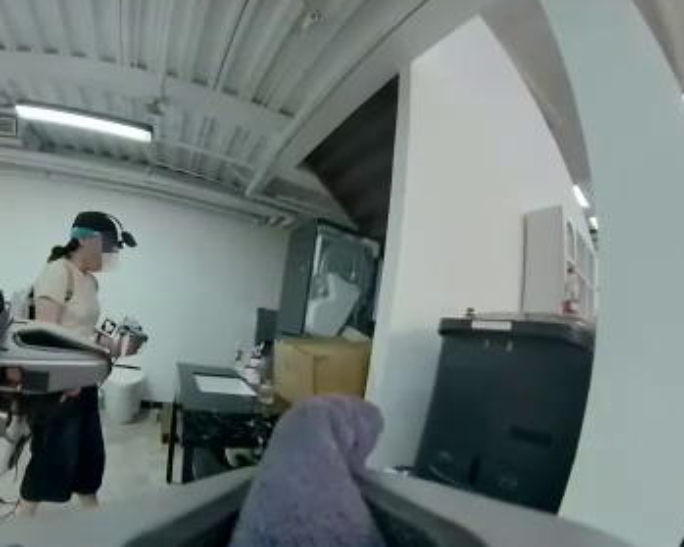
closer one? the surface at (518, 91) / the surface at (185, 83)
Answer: surface at (185, 83)
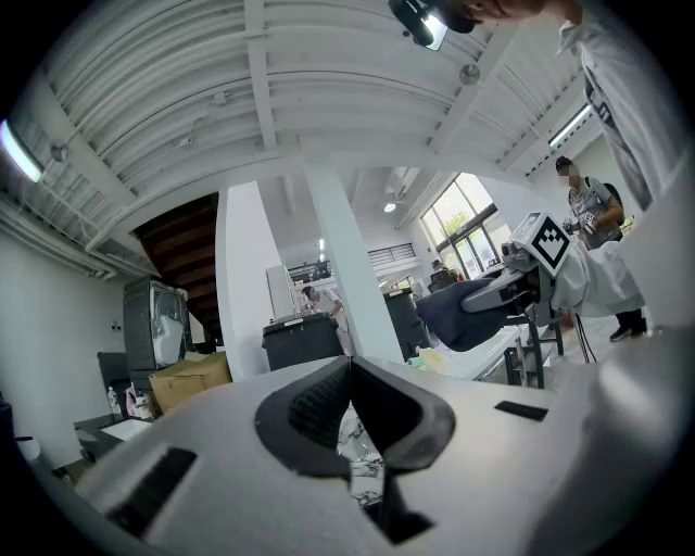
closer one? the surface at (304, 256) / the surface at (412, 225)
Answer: surface at (304, 256)
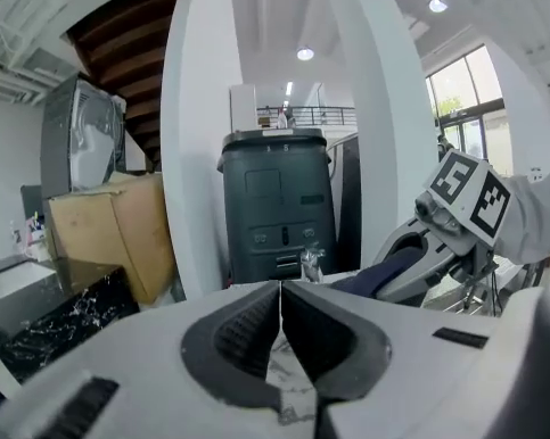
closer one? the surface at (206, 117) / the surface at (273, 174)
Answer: surface at (273, 174)
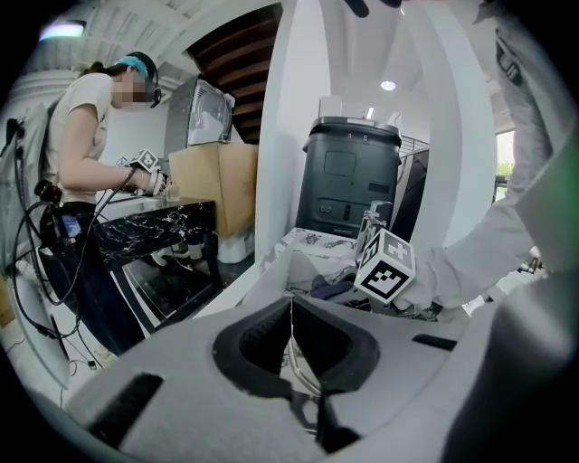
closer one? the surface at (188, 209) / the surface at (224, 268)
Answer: surface at (188, 209)
